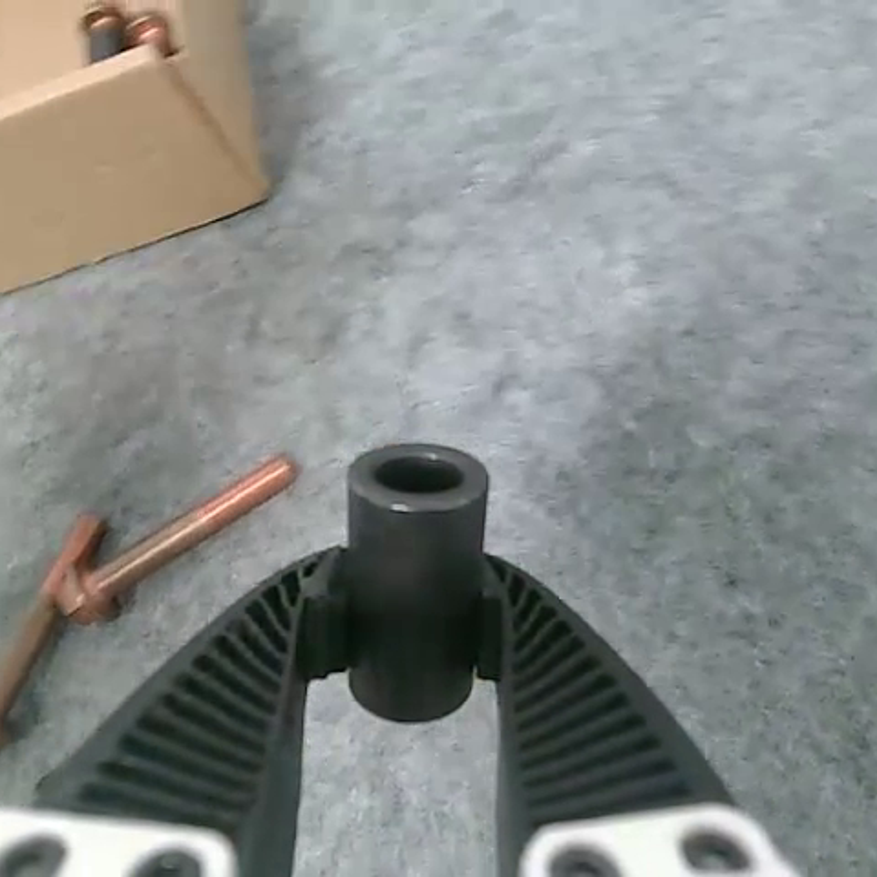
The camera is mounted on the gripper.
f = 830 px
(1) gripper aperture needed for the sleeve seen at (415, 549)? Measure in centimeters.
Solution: 1.9cm
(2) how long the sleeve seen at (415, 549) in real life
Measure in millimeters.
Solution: 41mm
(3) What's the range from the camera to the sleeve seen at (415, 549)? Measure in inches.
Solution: 4.4in
